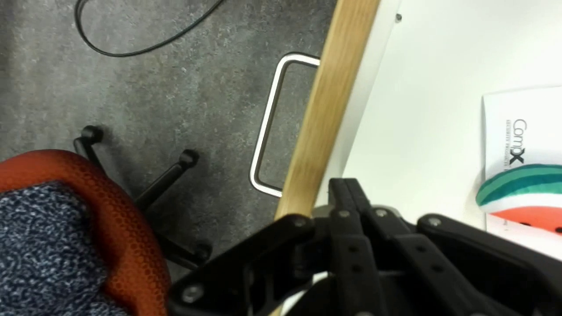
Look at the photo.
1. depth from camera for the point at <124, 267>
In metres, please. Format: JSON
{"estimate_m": 0.61}
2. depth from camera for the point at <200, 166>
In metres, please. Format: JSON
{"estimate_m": 1.12}
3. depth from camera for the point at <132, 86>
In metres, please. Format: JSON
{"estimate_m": 1.09}
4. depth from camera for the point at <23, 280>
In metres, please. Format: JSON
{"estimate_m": 0.52}
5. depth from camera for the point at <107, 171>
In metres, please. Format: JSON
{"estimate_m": 1.18}
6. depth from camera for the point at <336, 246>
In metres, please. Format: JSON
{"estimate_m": 0.10}
